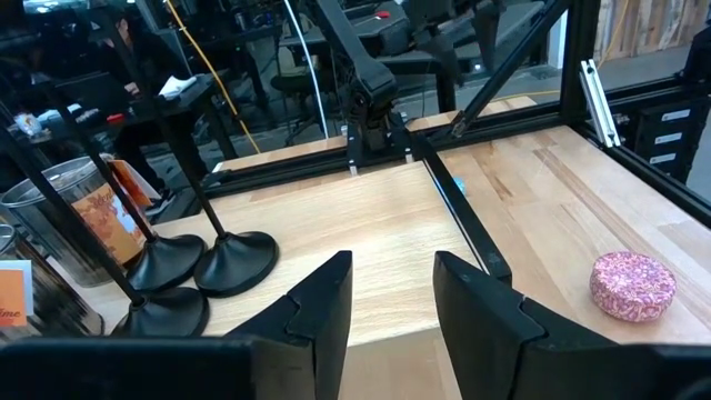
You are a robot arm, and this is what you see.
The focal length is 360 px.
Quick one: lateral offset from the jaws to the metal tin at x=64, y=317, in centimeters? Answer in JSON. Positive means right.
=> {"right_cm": -20.4}
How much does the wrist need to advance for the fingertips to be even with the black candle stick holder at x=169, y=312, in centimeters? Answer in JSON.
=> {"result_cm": 10.5}
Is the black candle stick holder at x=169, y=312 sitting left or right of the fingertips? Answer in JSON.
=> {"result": "left"}
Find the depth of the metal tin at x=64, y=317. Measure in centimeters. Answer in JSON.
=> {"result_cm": 23.4}
